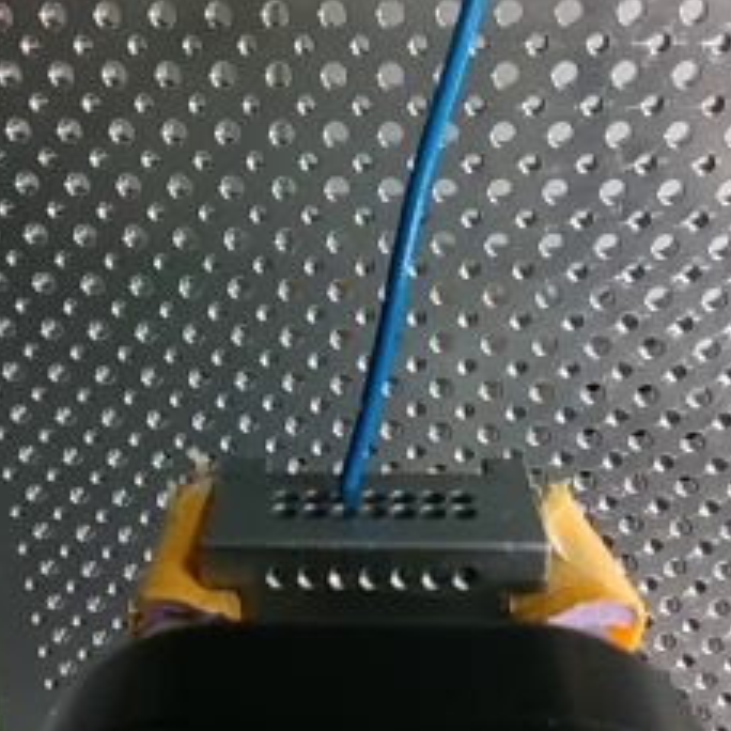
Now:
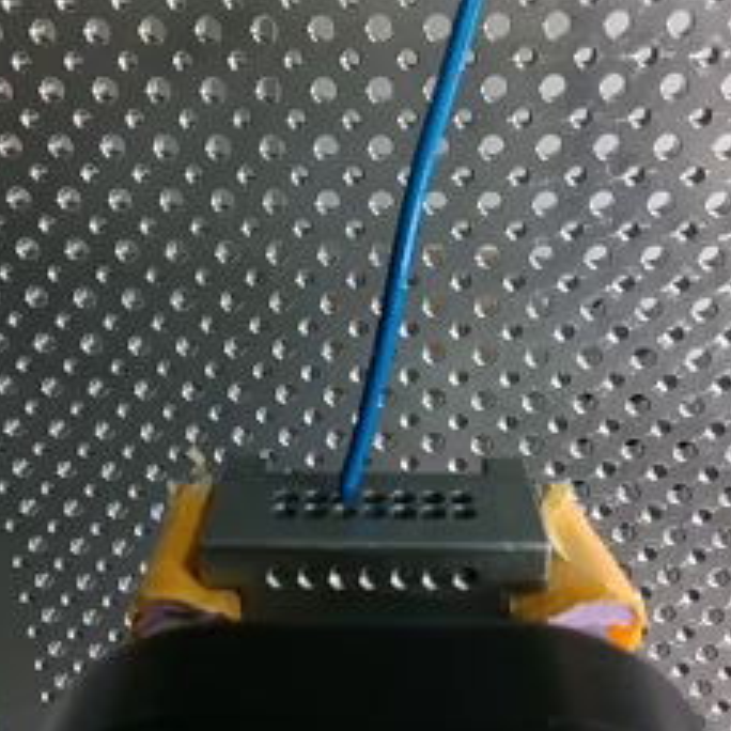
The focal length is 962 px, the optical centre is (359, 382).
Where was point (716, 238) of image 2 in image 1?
[727, 228]
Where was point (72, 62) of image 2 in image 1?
[81, 46]
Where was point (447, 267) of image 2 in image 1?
[455, 255]
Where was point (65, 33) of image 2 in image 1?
[75, 17]
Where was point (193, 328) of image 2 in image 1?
[201, 315]
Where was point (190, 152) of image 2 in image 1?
[200, 137]
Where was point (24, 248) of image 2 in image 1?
[32, 233]
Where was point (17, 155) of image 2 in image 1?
[26, 139]
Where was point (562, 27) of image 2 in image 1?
[575, 13]
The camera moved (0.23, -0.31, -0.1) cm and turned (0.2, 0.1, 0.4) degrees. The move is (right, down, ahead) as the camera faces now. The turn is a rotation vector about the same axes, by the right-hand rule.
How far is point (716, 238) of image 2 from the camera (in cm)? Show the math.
In image 1: (727, 228)
Lens distortion: small
Without the rotation = (727, 228) rotated by (-0.2, -0.1, -0.4) degrees = (724, 229)
Disparity in y = 229 − 238 = -9 px, too small to triangulate
Depth ≈ 34.9 cm
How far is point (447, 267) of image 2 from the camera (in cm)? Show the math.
In image 1: (455, 255)
Lens distortion: small
Without the rotation = (455, 255) rotated by (-0.2, -0.1, -0.4) degrees = (452, 258)
Disparity in y = 258 − 267 = -9 px, too small to triangulate
Depth ≈ 36.4 cm
